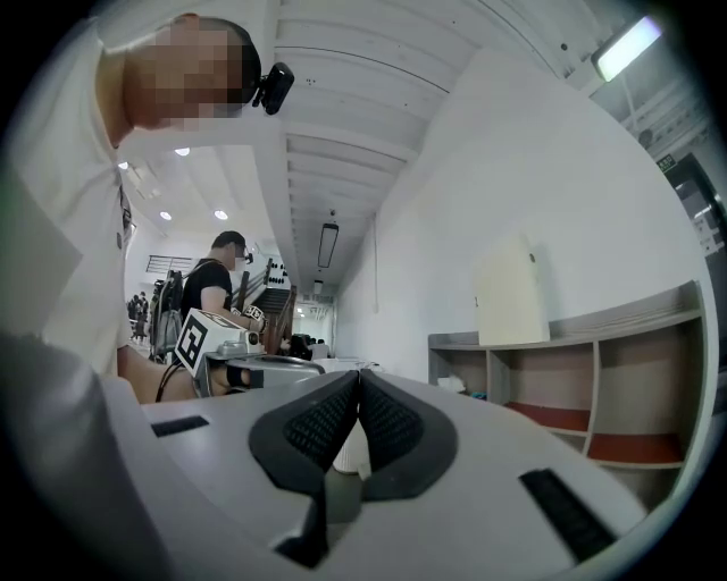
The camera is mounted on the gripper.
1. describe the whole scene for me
A fisheye view over a light tabletop, with dark gripper fingers closed together in the foreground. A person in a white top stands close on the left, and another in a black shirt is further back near some stairs. On the right, a cubby shelf with a pale flat panel on top stands against a white wall.
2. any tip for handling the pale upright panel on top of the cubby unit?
Grip it by its edges and keep it steady so it doesn't tip over.
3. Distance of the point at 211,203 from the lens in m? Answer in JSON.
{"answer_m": 4.70}
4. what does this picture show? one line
A gripper-mounted camera's view of a table in a bright white room, with two people on the left and a cubby shelf on the right.
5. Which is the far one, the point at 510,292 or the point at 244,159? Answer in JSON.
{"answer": "point at 244,159"}
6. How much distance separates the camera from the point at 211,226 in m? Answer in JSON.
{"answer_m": 5.64}
